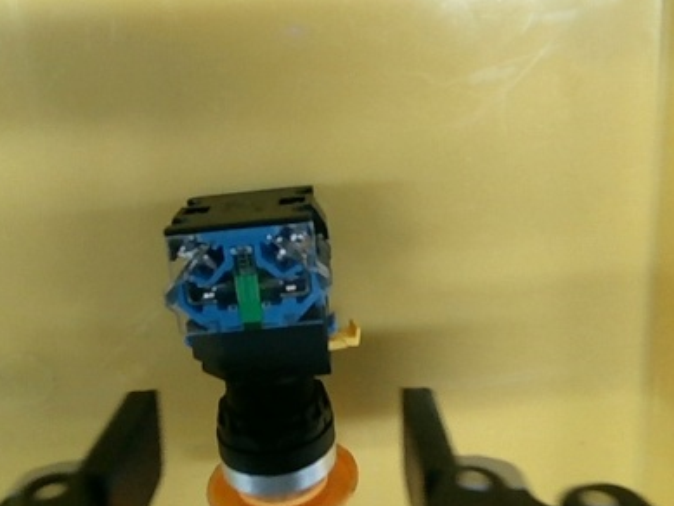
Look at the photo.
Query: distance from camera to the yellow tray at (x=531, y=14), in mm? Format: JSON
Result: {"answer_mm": 158}
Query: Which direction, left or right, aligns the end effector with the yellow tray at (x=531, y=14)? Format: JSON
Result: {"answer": "right"}
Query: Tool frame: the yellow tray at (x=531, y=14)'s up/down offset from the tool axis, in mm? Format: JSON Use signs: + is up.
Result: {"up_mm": 99}
